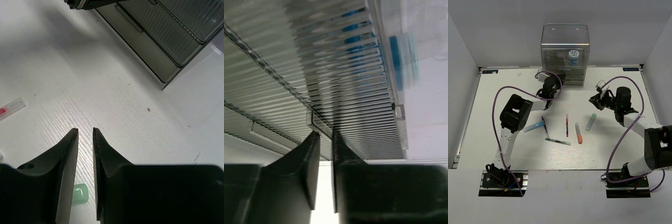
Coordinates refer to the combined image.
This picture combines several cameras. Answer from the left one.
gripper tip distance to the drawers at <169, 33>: 0.203 meters.
